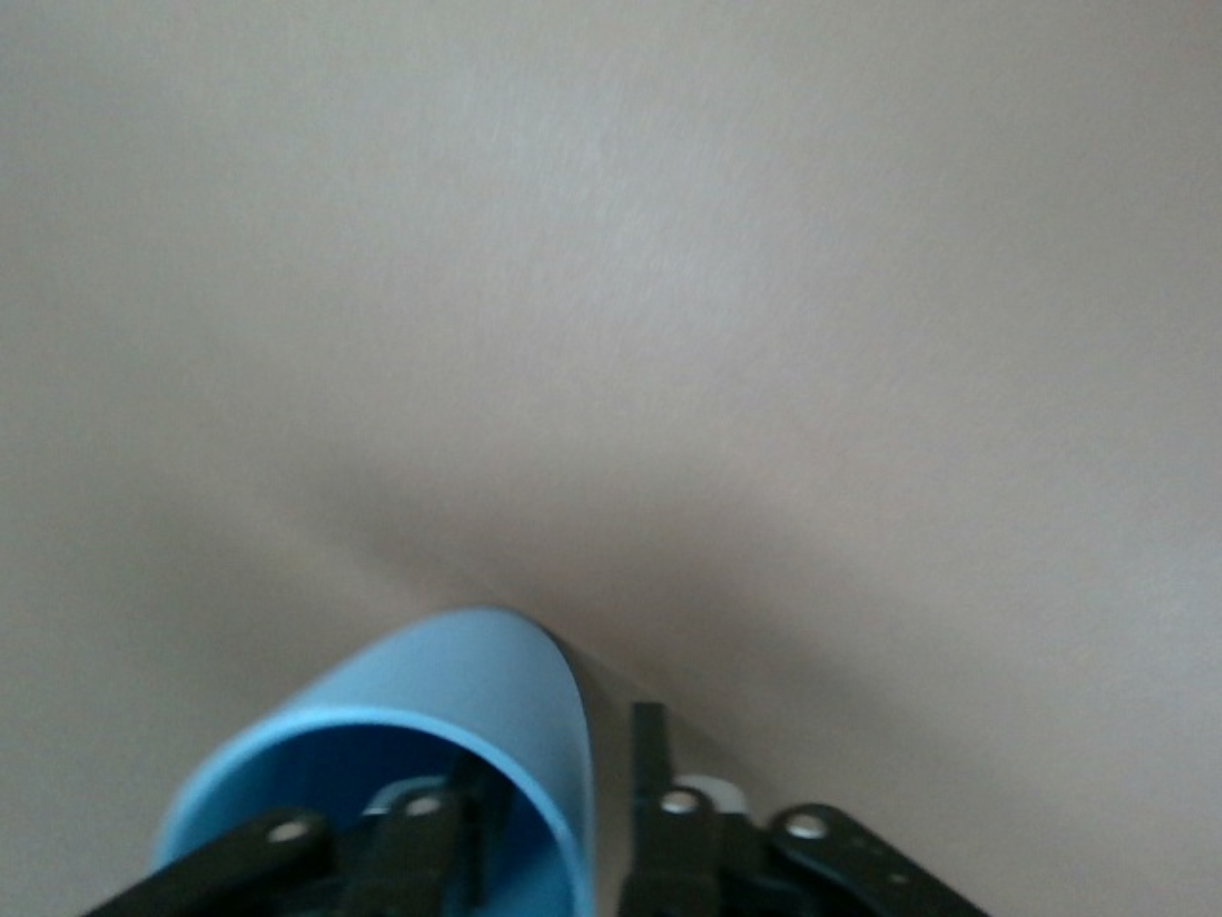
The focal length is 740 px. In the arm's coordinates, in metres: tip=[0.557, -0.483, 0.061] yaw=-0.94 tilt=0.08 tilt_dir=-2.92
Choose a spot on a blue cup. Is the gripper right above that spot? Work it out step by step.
Blue cup: pixel (430, 696)
Going straight down, the gripper lands at: (570, 746)
Offset right in the image ≈ -0.024 m
Offset up in the image ≈ 0.024 m
Image right, in the arm's axes = (cos(yaw), sin(yaw)) = (cos(-0.94), sin(-0.94)) = (0.590, -0.808)
Image up, in the arm's axes = (-sin(yaw), cos(yaw)) = (0.808, 0.590)
Move = offset right × image right + offset up × image up = -0.024 × (0.590, -0.808) + 0.024 × (0.808, 0.590) = (0.005, 0.034) m
New position = tip + move = (0.557, -0.483) + (0.005, 0.034) = (0.562, -0.449) m
Length of the move = √(0.005² + 0.034²) = 0.034 m
Lined up (within 0.02 m)? 0.034 ≥ 0.02, so no
